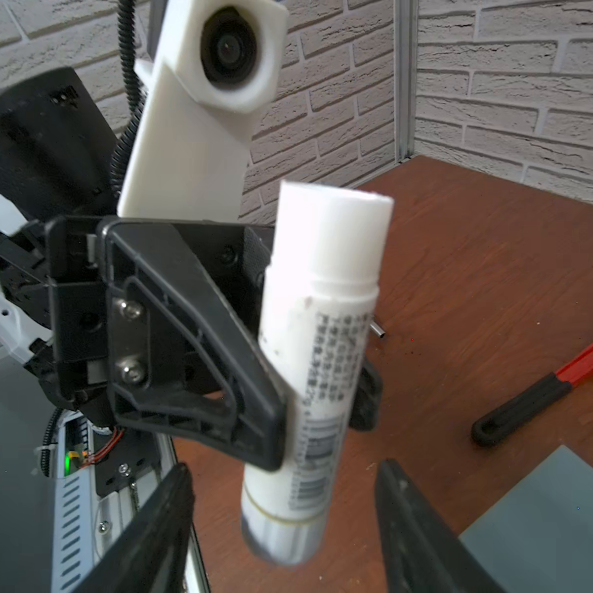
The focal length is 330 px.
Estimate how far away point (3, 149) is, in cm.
15.0
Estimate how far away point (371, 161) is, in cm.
85.3
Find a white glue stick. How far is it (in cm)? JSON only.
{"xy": [320, 289], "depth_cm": 6.4}
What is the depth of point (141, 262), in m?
0.096
